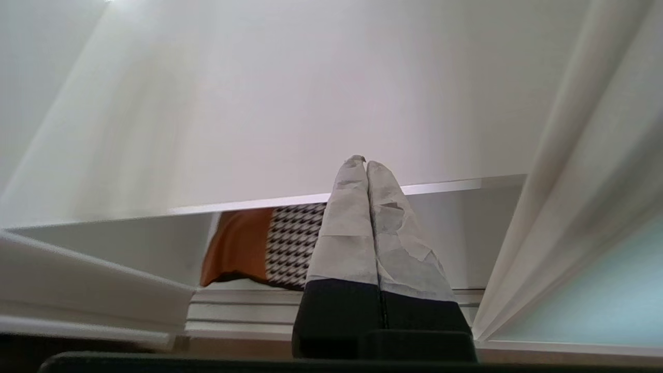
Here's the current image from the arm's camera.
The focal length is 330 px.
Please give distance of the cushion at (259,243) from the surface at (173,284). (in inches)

10.8 in

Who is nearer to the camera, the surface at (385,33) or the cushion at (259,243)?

the surface at (385,33)

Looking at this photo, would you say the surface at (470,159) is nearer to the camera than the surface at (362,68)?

yep

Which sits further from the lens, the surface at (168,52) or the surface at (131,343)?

the surface at (131,343)

